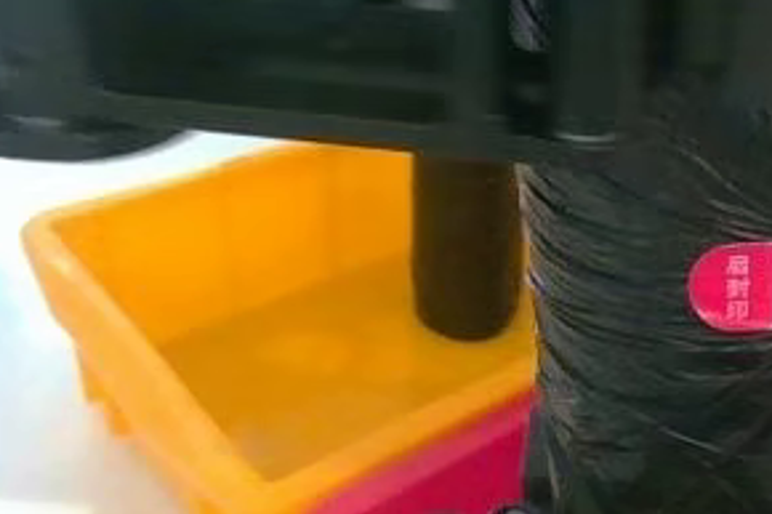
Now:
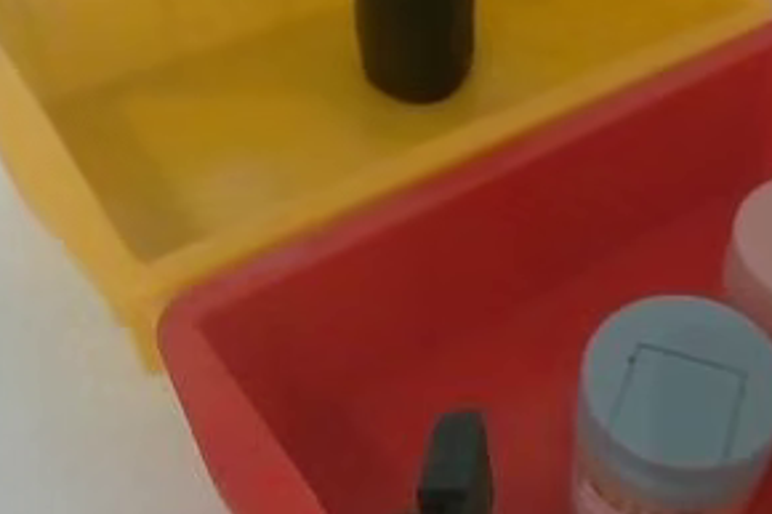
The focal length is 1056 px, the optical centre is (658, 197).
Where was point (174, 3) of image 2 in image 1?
[241, 259]
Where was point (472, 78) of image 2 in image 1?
[519, 315]
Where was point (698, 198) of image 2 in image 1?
hidden
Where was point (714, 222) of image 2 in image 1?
hidden
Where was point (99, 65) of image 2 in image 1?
[169, 320]
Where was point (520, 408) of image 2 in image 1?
out of view
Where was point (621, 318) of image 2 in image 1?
hidden
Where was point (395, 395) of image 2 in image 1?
out of view
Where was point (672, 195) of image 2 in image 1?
hidden
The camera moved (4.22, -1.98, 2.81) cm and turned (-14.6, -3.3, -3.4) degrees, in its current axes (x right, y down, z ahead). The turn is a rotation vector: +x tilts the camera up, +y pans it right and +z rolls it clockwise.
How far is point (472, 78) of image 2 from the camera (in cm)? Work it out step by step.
Match in image 1: (519, 315)
Lens distortion: small
With the camera's turn undone = (519, 315) rotated by (14.6, 3.3, 3.4) degrees = (582, 38)
Parallax in x = 582 - 472 = 110 px
Pixels from centre = 582 - 658 = -76 px
Depth = (focal length * move right - pixels from centre * move ahead) / parallax = (1056 * 4.22 - (-76) * 2.81) / 110 = (4456.32 - (-213.56)) / 110 = 4669.88 / 110 = 42.5 cm
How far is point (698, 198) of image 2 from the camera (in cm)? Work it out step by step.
Match in image 1: hidden, so can't triangulate
Estimated depth ~ 39.0 cm
